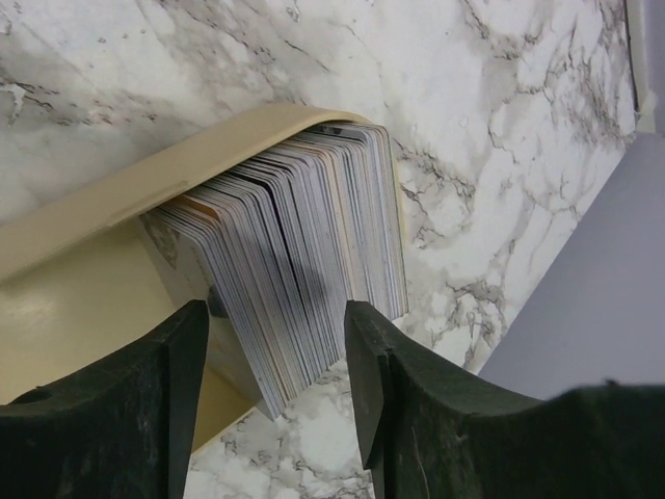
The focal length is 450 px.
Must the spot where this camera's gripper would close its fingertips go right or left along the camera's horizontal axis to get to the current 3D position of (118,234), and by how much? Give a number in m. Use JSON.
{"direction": "left", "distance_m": 0.060}

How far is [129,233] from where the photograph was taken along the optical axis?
0.162 meters

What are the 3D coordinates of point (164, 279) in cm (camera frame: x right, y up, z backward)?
(-6.6, -1.2, -17.2)

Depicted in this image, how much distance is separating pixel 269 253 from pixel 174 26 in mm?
86

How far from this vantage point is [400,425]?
7.8 cm

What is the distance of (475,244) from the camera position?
0.334 m

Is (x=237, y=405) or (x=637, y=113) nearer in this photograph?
(x=237, y=405)

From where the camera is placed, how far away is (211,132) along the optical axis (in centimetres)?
16.2

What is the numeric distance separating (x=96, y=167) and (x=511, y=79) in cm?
25.1

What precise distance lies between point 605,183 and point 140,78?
1.552 feet

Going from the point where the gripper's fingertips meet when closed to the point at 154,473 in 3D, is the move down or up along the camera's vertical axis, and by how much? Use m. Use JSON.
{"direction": "down", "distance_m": 0.024}

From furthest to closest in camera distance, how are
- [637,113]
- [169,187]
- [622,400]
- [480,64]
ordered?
[637,113]
[480,64]
[169,187]
[622,400]

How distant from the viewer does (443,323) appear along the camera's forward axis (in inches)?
13.65

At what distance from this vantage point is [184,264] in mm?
141

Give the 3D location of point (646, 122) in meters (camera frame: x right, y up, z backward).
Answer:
(0.306, 0.124, -0.461)

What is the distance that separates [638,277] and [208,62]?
0.424 metres

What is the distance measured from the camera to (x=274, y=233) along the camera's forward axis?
5.37 inches

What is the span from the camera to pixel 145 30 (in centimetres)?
14.6

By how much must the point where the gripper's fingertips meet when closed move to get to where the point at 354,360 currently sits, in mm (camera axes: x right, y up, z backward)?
(24, -11, 23)

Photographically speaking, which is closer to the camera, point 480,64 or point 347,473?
point 480,64

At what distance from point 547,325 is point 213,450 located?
33.5 centimetres

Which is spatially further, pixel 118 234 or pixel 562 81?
pixel 562 81

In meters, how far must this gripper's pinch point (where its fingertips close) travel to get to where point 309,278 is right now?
0.015

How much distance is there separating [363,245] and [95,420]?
0.380 ft

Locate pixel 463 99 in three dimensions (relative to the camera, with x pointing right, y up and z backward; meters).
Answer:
(0.075, 0.087, -0.266)

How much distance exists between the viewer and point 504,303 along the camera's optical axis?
0.402 meters

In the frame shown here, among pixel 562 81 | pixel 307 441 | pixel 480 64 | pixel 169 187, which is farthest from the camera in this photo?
pixel 562 81
